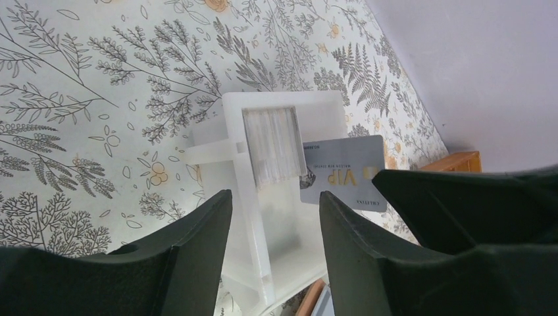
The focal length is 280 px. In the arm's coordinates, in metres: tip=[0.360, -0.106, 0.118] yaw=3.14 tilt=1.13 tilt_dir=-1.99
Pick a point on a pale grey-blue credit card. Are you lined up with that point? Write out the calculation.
Pale grey-blue credit card: pixel (345, 162)
Spot straight below the gripper: (238, 195)
Error right in the picture ~ 0.073 m
Error up in the picture ~ 0.023 m
Picture right, in the arm's axes = (cos(yaw), sin(yaw)) = (cos(3.14), sin(3.14)) = (-1.000, 0.002)
Picture up, in the arm's axes = (-sin(yaw), cos(yaw)) = (-0.002, -1.000)
Move = error right * picture right + error up * picture up = 0.073 * (-1.000, 0.002) + 0.023 * (-0.002, -1.000) = (-0.073, -0.023) m
New position = tip + move = (0.360, -0.106) + (-0.073, -0.023) = (0.287, -0.129) m
Length of the move = sqrt((-0.073)**2 + (-0.023)**2) = 0.077 m
Lined up (within 0.02 m)? 0.077 >= 0.02, so no
